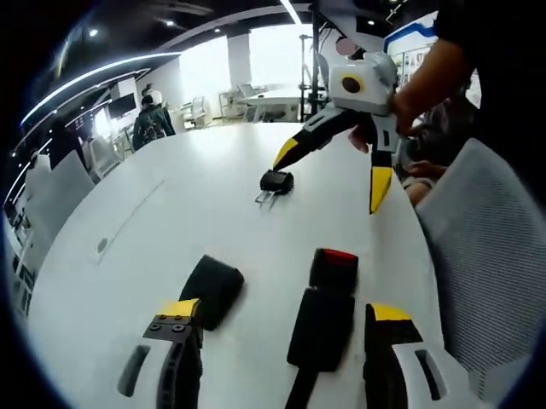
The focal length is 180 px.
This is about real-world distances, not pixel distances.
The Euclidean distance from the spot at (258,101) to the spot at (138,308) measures 225 cm.
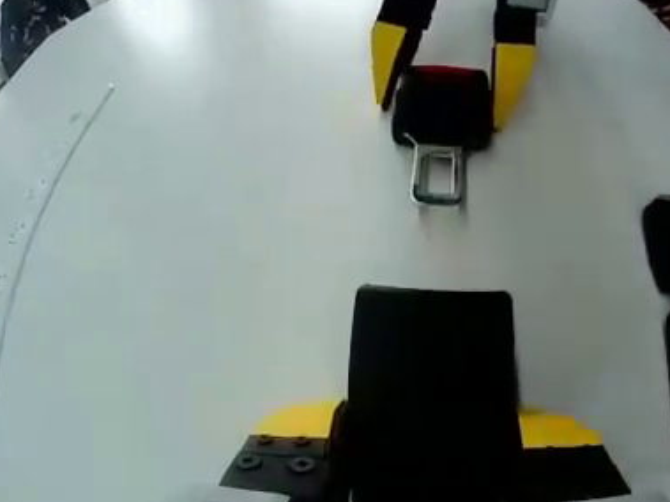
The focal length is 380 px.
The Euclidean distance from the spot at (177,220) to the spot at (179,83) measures 14 cm.
